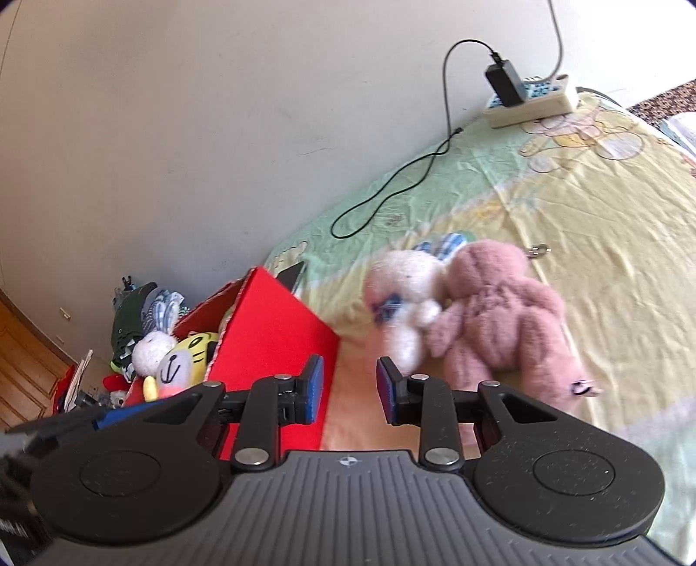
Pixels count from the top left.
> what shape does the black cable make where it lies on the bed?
it bends round into a long, narrow loop.
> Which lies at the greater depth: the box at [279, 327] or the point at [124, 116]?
The point at [124, 116], I'd say.
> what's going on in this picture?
a black gripper is over a bed with a patterned sheet, where two plush toys lie next to a red box of toys, with a power strip and a black cable by the wall.
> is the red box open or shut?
it's open, with toys sticking out of it.
